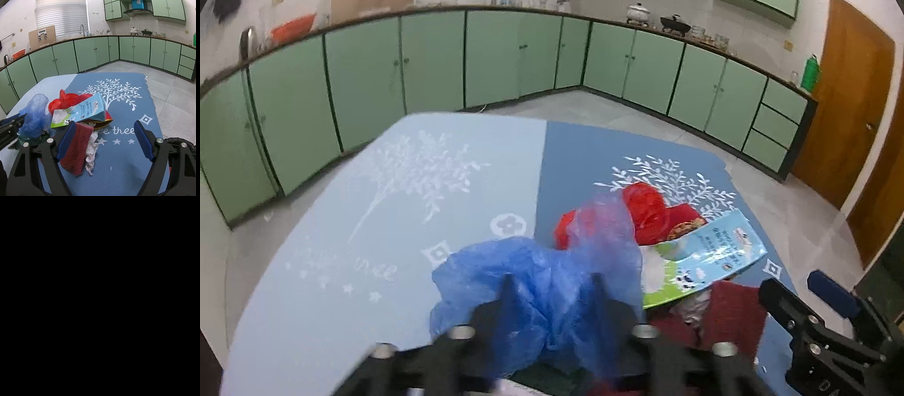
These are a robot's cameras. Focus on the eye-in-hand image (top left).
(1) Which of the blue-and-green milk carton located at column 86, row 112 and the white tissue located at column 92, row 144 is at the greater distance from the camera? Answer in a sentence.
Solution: Looking at the blue-and-green milk carton located at column 86, row 112 and the white tissue located at column 92, row 144, the one further back is the blue-and-green milk carton.
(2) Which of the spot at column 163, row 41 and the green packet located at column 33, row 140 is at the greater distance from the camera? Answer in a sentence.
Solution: Looking at the spot at column 163, row 41 and the green packet located at column 33, row 140, the one further back is the spot at column 163, row 41.
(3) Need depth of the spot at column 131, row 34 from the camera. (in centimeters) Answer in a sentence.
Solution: The estimated depth of the spot at column 131, row 34 from the camera is 195.9 cm.
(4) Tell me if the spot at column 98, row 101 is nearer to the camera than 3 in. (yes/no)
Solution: no
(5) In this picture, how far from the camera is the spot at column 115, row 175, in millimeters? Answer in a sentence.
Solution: Looking through the camera, the spot at column 115, row 175 is about 106 mm away.
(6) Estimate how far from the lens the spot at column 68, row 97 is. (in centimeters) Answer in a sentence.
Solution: The estimated depth of the spot at column 68, row 97 from the camera is 20.1 cm.
